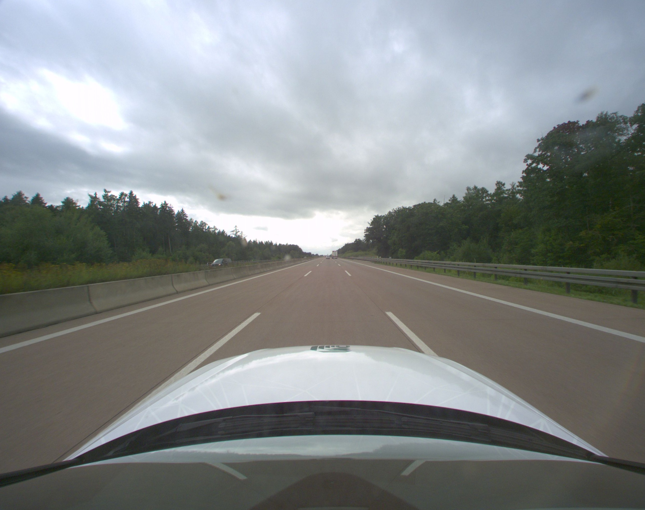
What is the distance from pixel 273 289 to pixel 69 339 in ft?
22.7

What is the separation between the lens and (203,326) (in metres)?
5.23

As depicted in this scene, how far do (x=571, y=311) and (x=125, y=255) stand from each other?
102m

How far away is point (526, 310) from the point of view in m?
6.38

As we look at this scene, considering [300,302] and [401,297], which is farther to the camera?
[401,297]

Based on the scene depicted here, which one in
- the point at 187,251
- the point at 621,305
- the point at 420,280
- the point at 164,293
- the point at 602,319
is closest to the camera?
the point at 602,319

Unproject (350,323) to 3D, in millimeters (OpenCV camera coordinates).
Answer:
(537, 1540, 5383)

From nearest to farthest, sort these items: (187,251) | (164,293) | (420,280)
(164,293) < (420,280) < (187,251)

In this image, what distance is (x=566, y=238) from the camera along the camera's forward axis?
105 feet

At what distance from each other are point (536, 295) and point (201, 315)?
1106cm

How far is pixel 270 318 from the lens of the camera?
19.2ft

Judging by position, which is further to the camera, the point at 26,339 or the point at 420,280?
the point at 420,280

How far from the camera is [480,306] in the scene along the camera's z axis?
271 inches

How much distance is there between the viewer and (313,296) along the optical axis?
352 inches

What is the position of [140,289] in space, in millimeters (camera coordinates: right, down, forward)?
(-6581, 1245, 8519)

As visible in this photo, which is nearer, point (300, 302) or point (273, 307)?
point (273, 307)

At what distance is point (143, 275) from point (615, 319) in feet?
45.2

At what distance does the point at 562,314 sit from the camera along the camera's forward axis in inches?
232

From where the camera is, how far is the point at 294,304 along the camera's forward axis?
7746 mm

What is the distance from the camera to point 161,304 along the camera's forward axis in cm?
796

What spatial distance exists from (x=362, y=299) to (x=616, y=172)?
4524cm

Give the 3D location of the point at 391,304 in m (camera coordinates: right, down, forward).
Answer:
(1.98, 1.56, 7.45)

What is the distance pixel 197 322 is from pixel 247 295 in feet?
12.9
